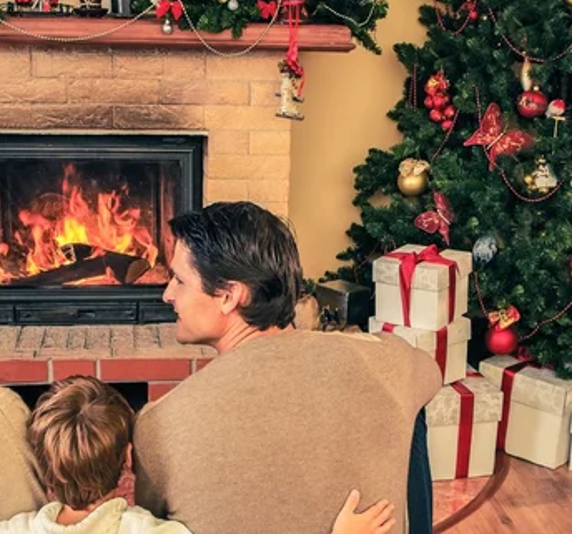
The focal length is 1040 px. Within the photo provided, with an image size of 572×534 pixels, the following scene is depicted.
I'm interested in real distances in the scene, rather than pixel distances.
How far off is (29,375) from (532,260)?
1570 millimetres

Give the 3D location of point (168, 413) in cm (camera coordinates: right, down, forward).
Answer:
(-19, 24, 166)

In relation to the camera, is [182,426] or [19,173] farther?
[19,173]

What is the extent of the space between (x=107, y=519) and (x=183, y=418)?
8.0 inches

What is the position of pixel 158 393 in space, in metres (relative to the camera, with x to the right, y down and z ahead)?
(-0.40, 0.40, 3.22)

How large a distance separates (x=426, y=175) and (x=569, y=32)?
643 mm

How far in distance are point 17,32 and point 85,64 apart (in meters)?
0.25

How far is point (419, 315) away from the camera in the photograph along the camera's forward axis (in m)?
3.13

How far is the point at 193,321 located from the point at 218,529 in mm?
360

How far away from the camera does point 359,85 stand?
376 centimetres

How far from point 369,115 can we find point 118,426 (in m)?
2.37

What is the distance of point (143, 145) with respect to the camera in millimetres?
3337

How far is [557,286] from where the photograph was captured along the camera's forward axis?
3.24 m

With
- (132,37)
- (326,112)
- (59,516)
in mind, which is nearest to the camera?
(59,516)

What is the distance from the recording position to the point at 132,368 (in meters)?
3.17

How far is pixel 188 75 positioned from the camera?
327 centimetres

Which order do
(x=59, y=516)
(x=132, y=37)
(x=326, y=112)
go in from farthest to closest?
(x=326, y=112) → (x=132, y=37) → (x=59, y=516)

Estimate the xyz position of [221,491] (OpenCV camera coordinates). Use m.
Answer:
(-0.10, 0.36, 1.64)

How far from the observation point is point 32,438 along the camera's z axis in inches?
64.3

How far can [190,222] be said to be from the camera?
70.9 inches

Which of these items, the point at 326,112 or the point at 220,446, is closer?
the point at 220,446

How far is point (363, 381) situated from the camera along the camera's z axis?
1.68m
